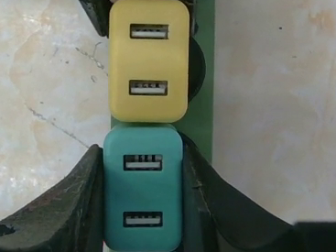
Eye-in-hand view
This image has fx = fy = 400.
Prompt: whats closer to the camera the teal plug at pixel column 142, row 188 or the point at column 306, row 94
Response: The teal plug at pixel column 142, row 188

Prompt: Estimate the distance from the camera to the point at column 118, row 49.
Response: About 12.4 centimeters

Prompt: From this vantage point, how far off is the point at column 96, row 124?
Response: About 20.8 centimeters

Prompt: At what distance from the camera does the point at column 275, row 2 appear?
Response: About 20.4 centimeters

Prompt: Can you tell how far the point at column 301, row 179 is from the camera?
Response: About 21.5 centimeters

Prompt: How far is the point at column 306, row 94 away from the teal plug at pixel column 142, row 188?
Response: About 12.3 centimeters

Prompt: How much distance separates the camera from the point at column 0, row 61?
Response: About 20.2 centimeters

